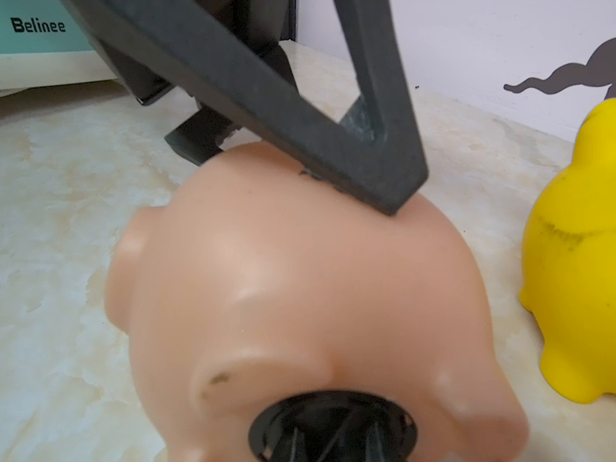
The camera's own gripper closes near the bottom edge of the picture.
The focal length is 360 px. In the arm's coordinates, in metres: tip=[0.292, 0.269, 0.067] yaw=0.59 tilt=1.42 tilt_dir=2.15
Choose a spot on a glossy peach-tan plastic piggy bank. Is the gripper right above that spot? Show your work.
Glossy peach-tan plastic piggy bank: pixel (297, 293)
Where the gripper would land: (338, 451)
Gap right in the image ~ -0.013 m
Gap up in the image ~ 0.010 m
Image right, in the arm's axes = (cos(yaw), sin(yaw)) = (cos(0.59), sin(0.59)) = (0.831, 0.556)
Image up, in the arm's axes = (-sin(yaw), cos(yaw)) = (-0.556, 0.831)
Move = gap right * image right + gap up * image up = -0.013 * (0.831, 0.556) + 0.010 * (-0.556, 0.831) = (-0.016, 0.001) m
Target = tip + move = (0.292, 0.269) + (-0.016, 0.001) = (0.276, 0.270) m
Length of the move = sqrt((-0.016)**2 + 0.001**2) = 0.016 m
Lined up (within 0.02 m)? 0.016 < 0.02, so yes
